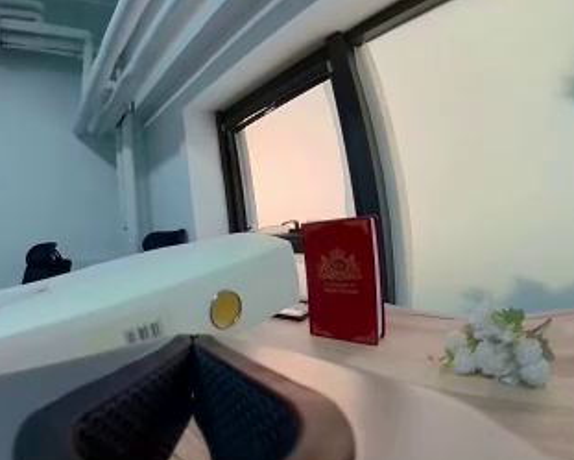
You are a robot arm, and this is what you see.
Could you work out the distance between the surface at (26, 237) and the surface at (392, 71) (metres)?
2.64
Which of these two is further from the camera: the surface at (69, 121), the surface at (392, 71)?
surface at (69, 121)
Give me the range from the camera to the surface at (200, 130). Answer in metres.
1.63
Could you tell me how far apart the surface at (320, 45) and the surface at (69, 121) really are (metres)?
2.17
